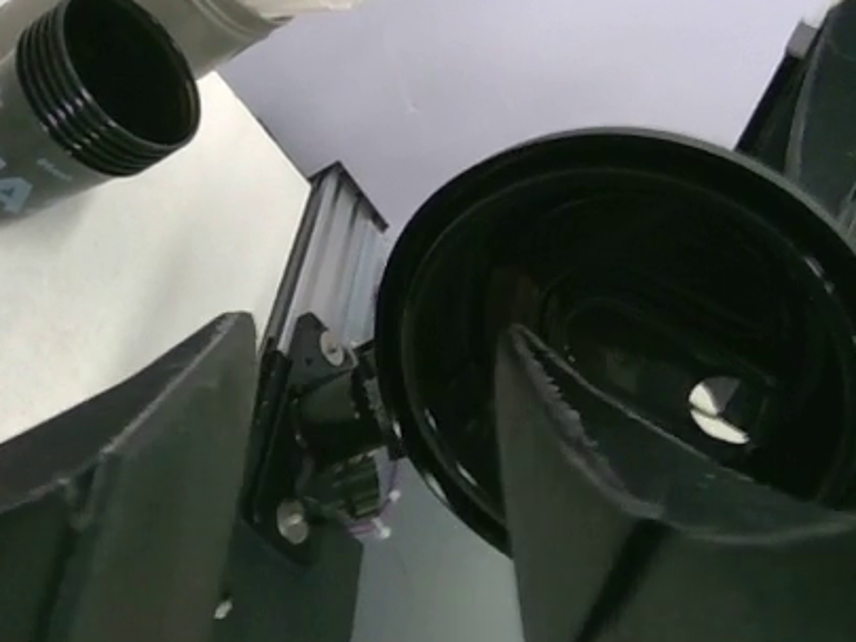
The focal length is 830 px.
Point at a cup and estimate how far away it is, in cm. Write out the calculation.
Location: (91, 100)
Edges: (10, 51), (106, 180)
Span in the image = sqrt((106 - 10)^2 + (180 - 51)^2) = 161 px
Real span: about 7.3 cm
Distance = focal length * real span / span in the image = 830 * 7.3 / 161 = 37.6 cm
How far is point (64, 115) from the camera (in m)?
0.379
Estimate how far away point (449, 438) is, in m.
0.165
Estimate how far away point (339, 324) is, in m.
0.720
